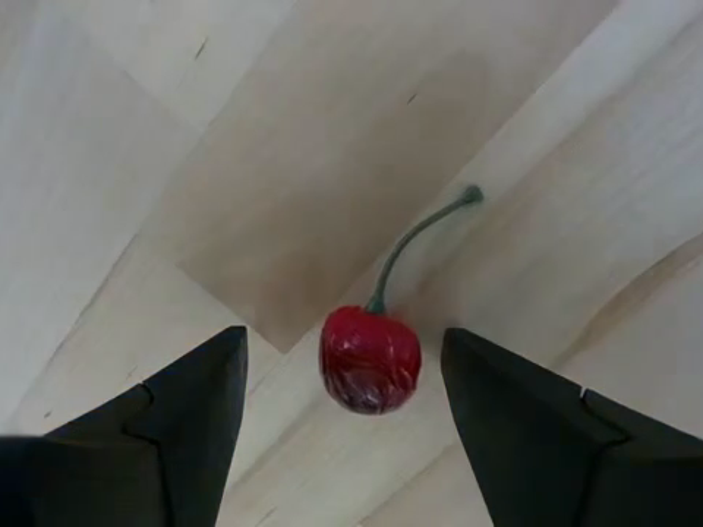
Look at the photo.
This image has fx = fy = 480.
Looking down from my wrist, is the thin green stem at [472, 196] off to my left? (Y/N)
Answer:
N
